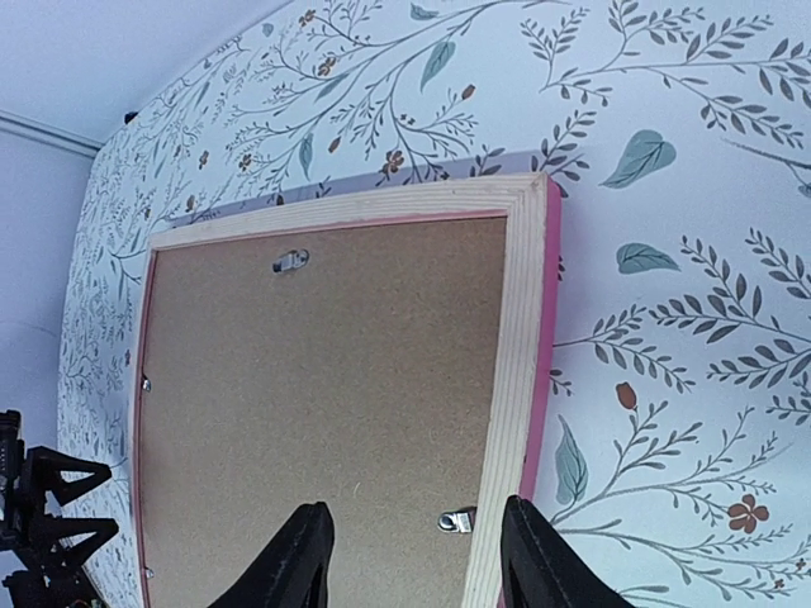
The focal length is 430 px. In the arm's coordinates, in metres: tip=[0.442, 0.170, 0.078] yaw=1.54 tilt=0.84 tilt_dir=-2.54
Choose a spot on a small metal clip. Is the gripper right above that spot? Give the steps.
Small metal clip: at (458, 522)
Going straight down, the gripper lands at: (503, 475)
Gap right in the picture ~ -0.020 m
Gap up in the picture ~ -0.020 m
Picture right, in the arm's axes = (cos(yaw), sin(yaw)) = (cos(1.54), sin(1.54)) = (0.031, 1.000)
Picture up, in the arm's axes = (-sin(yaw), cos(yaw)) = (-1.000, 0.031)
Move = gap right * picture right + gap up * picture up = -0.020 * (0.031, 1.000) + (-0.020) * (-1.000, 0.031) = (0.019, -0.021) m
Goal = tip + move = (0.442, 0.170) + (0.019, -0.021) = (0.461, 0.149) m
Length of the move = sqrt(0.019**2 + (-0.021)**2) = 0.028 m
Lined up (within 0.02 m)? 0.028 >= 0.02, so no
